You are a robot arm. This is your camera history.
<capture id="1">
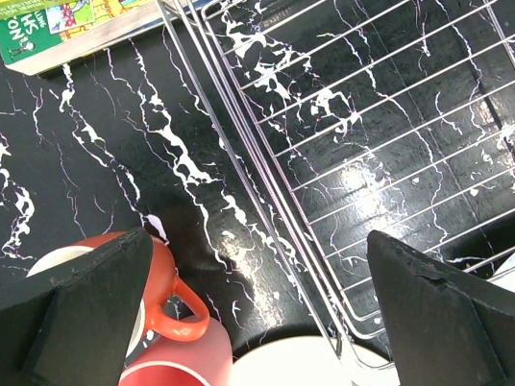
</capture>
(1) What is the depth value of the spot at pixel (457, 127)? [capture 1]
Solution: ~30.5 centimeters
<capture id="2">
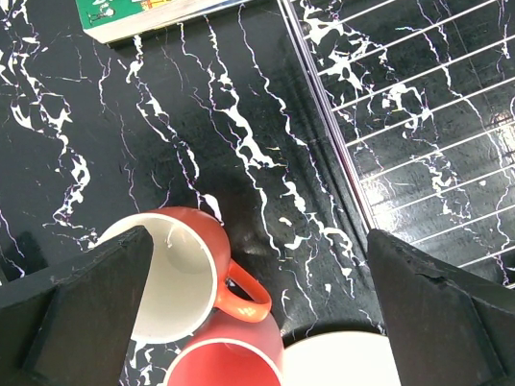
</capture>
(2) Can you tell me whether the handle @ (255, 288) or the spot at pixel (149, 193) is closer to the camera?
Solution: the handle @ (255, 288)
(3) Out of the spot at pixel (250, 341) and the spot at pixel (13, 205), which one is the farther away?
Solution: the spot at pixel (13, 205)
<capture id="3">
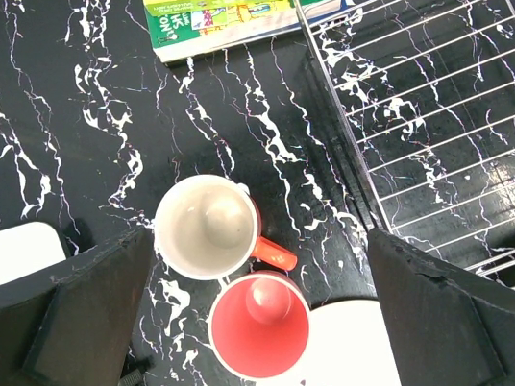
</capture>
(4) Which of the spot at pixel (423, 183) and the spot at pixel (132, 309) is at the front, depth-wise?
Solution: the spot at pixel (132, 309)
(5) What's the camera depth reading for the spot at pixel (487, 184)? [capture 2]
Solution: ~30.4 centimeters
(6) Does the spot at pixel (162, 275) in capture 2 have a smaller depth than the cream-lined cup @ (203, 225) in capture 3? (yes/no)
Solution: yes
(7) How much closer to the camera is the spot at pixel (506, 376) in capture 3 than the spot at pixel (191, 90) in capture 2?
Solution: 25.8 centimeters
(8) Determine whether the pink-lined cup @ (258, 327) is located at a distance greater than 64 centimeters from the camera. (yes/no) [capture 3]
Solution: no
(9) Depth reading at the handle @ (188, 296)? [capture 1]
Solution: ~29.8 centimeters
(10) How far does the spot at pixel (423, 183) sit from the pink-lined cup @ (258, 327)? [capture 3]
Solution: ~21.9 centimeters
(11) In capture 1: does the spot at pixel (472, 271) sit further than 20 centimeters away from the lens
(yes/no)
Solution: yes
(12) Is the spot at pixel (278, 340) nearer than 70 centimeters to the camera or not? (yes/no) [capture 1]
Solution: yes
